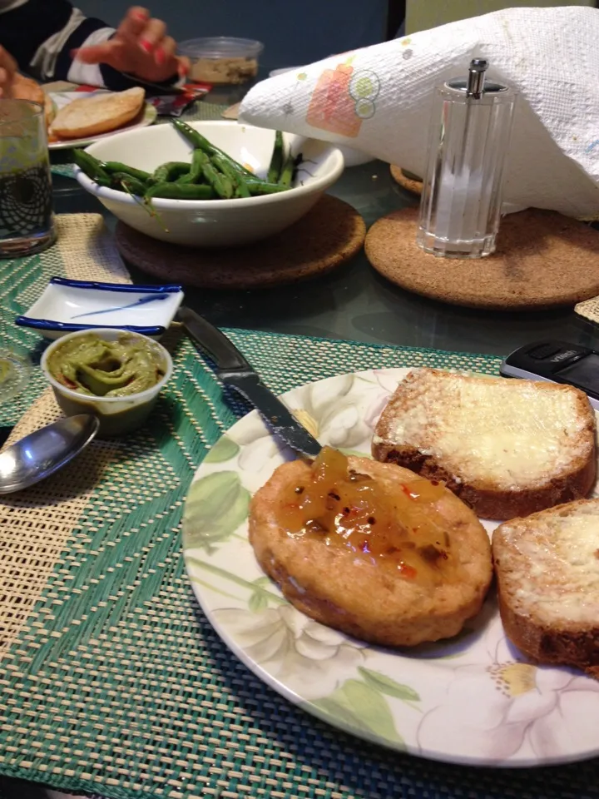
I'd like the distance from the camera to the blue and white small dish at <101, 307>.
61.9 cm
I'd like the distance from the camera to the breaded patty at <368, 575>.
43.2 cm
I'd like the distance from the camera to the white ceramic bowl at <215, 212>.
62.5 cm
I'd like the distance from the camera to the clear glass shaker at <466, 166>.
67.1 cm
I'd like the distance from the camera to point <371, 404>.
53.3 cm
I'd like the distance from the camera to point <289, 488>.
46.6 cm
